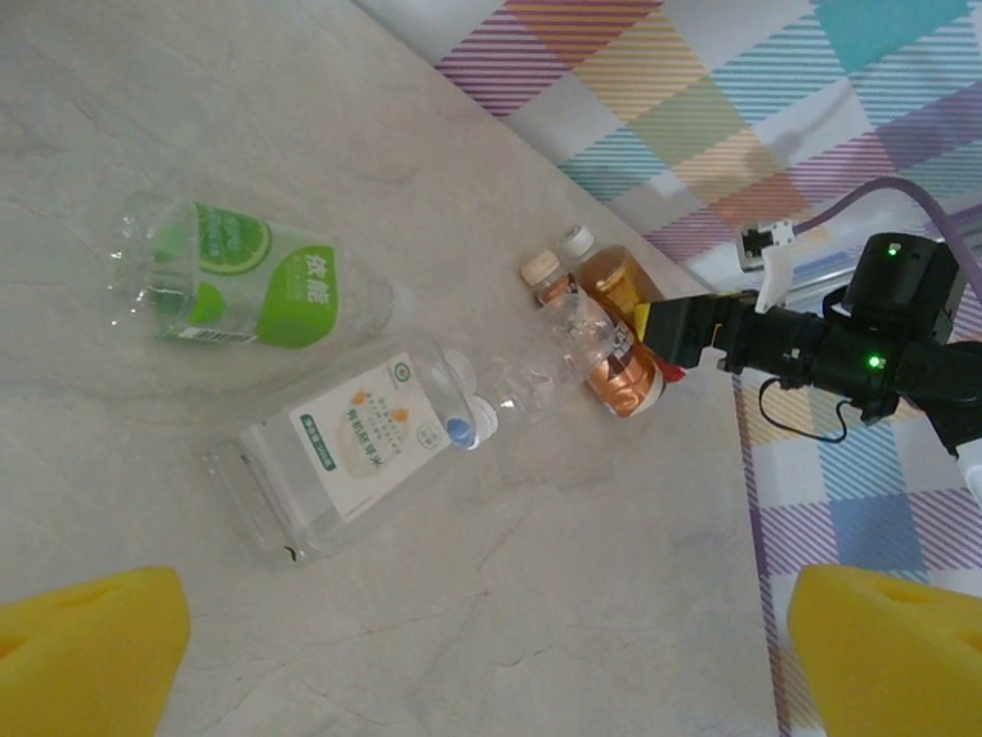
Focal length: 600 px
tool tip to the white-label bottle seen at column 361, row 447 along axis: 19.0 centimetres
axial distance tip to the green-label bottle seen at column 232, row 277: 19.5 centimetres
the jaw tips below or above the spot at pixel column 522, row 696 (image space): Above
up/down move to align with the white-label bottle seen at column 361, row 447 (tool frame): Down: 9.7 centimetres
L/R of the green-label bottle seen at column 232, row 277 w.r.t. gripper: Left
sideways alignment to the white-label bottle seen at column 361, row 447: Left: 6.2 centimetres
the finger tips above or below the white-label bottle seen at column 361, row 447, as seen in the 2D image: Below
